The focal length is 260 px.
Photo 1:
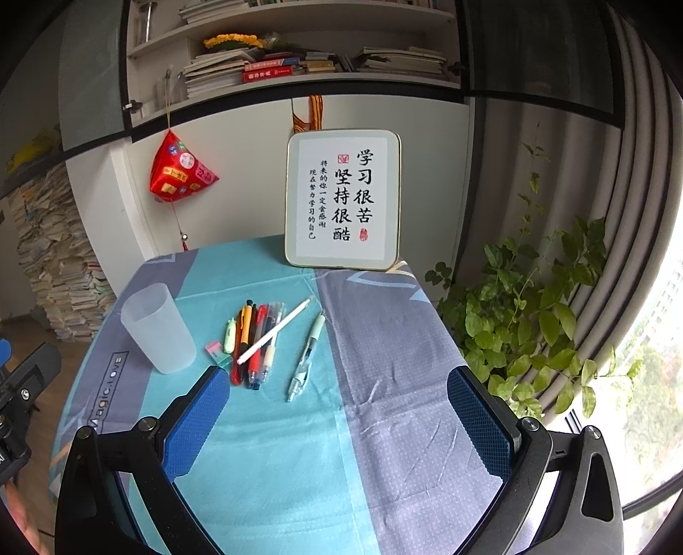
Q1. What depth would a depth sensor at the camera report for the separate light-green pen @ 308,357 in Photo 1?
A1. About 29.8 cm.

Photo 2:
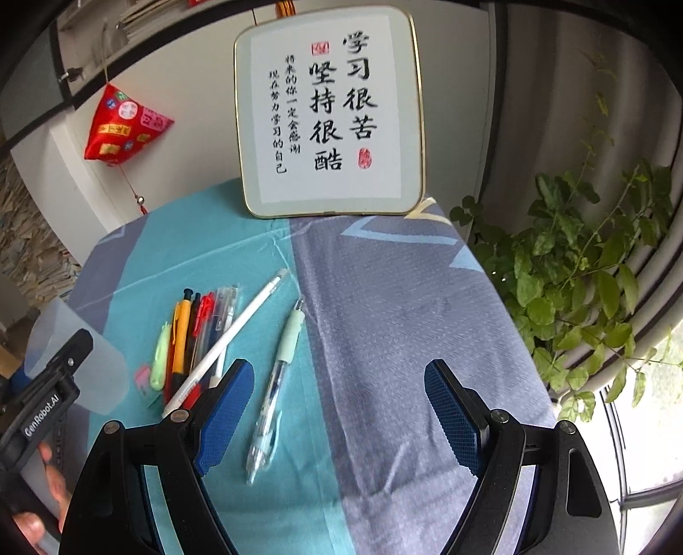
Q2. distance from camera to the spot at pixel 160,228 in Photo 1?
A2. 68.6 cm or so.

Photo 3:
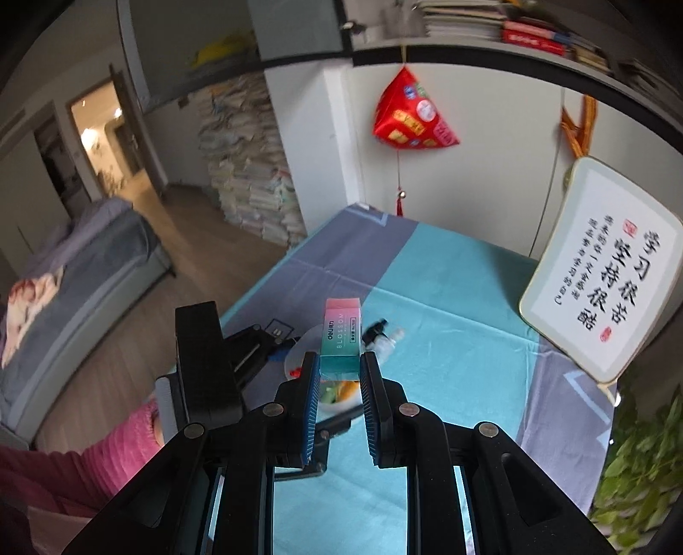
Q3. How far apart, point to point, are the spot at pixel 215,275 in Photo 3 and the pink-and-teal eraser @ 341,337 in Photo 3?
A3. Close to 136.1 cm.

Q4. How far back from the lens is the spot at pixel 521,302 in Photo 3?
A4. 29.4 cm or so.

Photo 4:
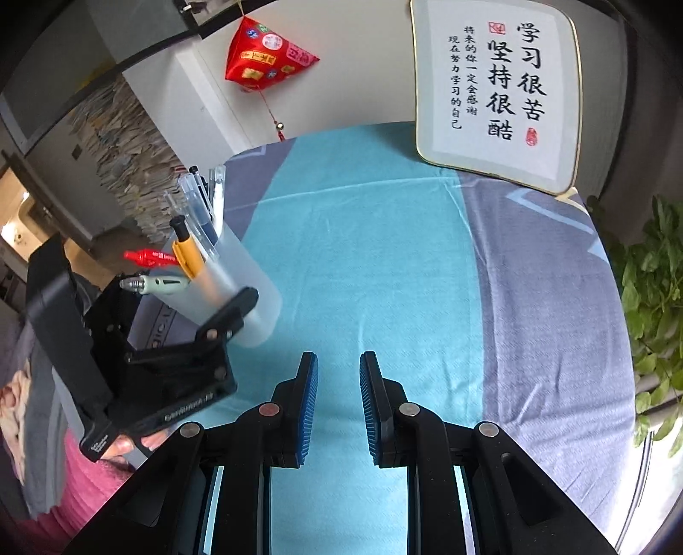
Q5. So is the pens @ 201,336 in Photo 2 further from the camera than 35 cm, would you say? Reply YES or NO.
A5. NO

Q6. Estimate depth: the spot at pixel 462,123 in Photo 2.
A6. It's 51.7 cm away.

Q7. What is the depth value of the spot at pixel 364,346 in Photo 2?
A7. Its depth is about 17.6 cm.

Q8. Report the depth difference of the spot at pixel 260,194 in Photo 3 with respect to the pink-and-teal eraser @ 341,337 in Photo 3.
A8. Depth difference is 106.8 cm.

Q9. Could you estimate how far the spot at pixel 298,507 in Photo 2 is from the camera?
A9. Close to 11.4 cm.

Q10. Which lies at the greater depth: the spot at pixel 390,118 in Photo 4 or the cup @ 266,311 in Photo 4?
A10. The spot at pixel 390,118 in Photo 4 is the farther one.

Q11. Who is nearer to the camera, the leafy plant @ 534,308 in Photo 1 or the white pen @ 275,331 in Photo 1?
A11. The white pen, I think.

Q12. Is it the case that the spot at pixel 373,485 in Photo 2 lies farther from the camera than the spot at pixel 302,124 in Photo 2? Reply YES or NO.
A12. NO

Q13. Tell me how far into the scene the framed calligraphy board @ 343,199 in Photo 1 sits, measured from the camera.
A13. 41.0 cm.

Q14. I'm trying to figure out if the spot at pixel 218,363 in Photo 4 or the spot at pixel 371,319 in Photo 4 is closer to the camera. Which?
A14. The closer one is the spot at pixel 218,363 in Photo 4.

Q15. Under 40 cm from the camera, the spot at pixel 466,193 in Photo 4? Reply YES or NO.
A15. YES

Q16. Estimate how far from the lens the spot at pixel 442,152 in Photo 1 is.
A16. Maybe 66.8 cm.

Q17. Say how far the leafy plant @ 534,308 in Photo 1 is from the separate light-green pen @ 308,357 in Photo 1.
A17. About 49.2 cm.

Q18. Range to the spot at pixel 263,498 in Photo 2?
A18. 11.8 cm from the camera.

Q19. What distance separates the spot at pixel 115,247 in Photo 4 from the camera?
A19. About 177.2 cm.

